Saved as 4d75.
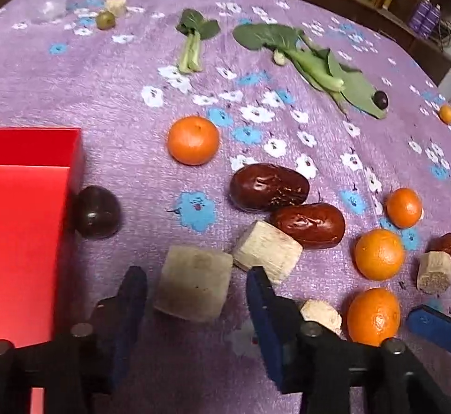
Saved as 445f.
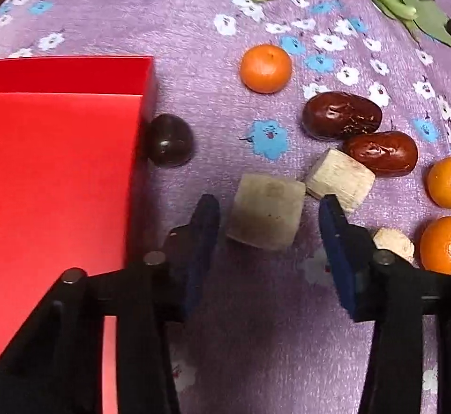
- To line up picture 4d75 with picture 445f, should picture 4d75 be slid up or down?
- up
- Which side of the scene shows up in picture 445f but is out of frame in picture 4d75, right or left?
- left
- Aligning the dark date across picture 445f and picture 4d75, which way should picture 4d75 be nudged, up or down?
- up
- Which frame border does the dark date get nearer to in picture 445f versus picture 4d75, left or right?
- right
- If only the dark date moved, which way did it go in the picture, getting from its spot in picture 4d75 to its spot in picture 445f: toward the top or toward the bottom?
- toward the top
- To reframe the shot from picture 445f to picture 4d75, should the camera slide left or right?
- right
